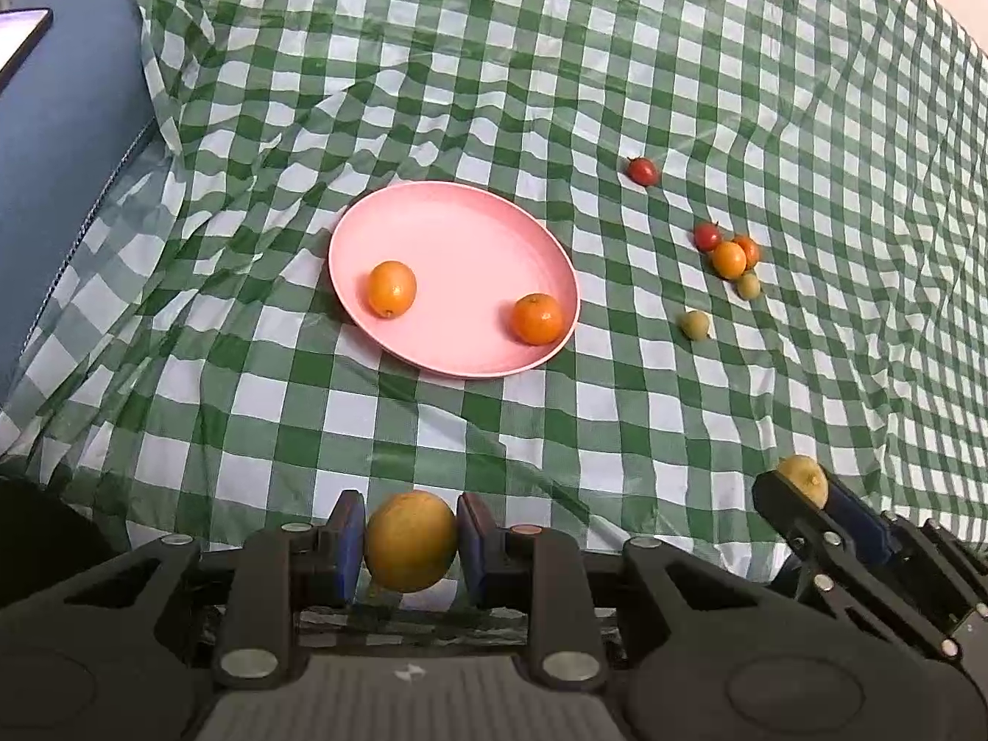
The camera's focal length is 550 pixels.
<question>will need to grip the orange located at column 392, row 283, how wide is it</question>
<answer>Around 35 mm</answer>
